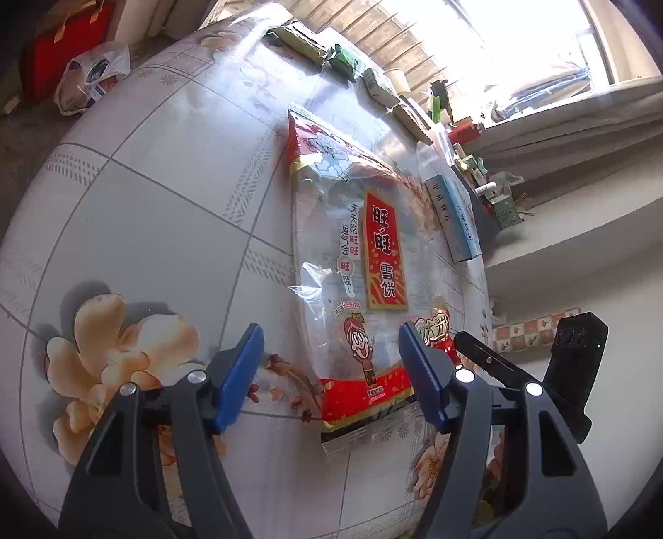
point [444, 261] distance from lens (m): 0.316
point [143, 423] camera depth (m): 0.055
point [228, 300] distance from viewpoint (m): 0.124
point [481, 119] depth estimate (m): 1.126
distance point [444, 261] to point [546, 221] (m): 1.277
